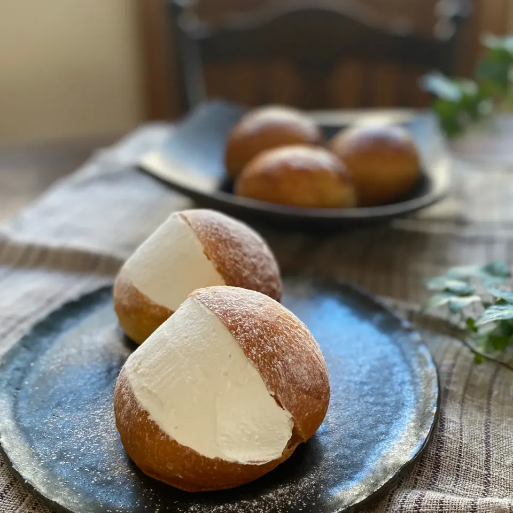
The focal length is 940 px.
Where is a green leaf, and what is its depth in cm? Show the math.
Position in the image: (450, 285)
Opposite edges: (425, 281), (475, 289)
Apparent size = √((475 - 425)² + (289 - 281)²) = 51 px
Real size ≈ 2.7 cm
Depth = focal length × real size / apparent size = 940 × 2.7 / 51 = 49.8 cm
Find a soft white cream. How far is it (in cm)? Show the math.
Position in the image: (207, 389)
Opposite edges: (153, 334), (274, 458)
Apparent size = √((274 - 153)² + (458 - 334)²) = 173 px
Real size ≈ 6.8 cm
Depth = focal length × real size / apparent size = 940 × 6.8 / 173 = 36.9 cm
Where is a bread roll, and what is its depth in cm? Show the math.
Position in the image: (221, 390)
Opposite edges: (130, 455), (308, 331)
Apparent size = √((308 - 130)² + (455 - 331)²) = 217 px
Real size ≈ 8.5 cm
Depth = focal length × real size / apparent size = 940 × 8.5 / 217 = 36.8 cm
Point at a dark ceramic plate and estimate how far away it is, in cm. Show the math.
Position in the image: (215, 191)
Opposite edges: (142, 161), (448, 178)
Apparent size = √((448 - 142)² + (178 - 161)²) = 306 px
Real size ≈ 22.1 cm
Depth = focal length × real size / apparent size = 940 × 22.1 / 306 = 67.9 cm
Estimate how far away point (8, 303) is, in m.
0.54
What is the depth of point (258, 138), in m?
0.68
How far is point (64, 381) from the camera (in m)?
0.43
